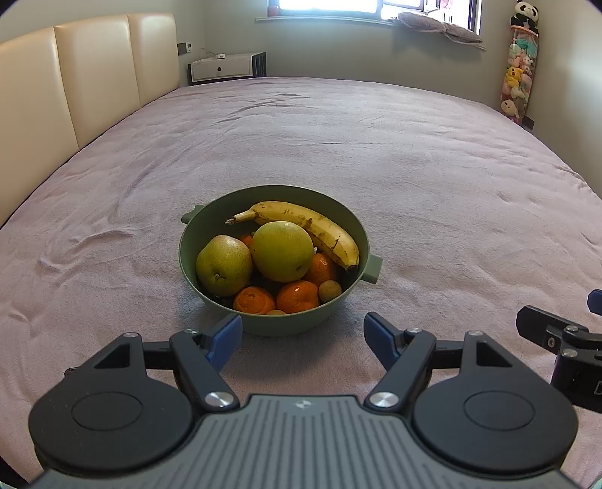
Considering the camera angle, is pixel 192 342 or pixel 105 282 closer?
pixel 192 342

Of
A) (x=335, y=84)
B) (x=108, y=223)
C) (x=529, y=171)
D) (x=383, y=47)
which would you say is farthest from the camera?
(x=383, y=47)

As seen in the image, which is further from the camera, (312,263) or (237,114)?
(237,114)

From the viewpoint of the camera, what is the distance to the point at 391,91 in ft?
3.763

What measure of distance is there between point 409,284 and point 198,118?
0.869m

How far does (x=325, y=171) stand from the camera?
0.541 meters

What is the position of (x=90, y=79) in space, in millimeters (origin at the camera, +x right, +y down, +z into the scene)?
(-813, -660, 685)

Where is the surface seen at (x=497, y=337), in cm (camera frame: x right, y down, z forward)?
(23.5, 10.3, 26.8)

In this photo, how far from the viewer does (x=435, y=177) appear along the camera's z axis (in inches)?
20.92

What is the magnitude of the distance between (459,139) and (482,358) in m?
0.858

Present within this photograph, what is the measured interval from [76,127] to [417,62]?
7.475 feet

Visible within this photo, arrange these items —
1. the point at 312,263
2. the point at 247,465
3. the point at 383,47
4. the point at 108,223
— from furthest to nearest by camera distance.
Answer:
the point at 383,47
the point at 108,223
the point at 312,263
the point at 247,465

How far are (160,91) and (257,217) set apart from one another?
1.394 meters

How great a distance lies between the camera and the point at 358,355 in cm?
27.0

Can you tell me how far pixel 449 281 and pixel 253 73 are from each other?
73.26 inches

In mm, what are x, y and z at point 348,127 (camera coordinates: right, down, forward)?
(132, -351, 736)

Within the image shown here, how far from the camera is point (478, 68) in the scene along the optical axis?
1.634m

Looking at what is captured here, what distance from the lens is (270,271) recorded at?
0.933 feet

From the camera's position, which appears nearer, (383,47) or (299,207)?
(299,207)

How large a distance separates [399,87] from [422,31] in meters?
0.910

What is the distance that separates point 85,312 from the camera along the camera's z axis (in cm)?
28.9

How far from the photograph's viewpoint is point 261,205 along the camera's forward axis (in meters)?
0.339

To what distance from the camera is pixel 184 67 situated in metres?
1.541
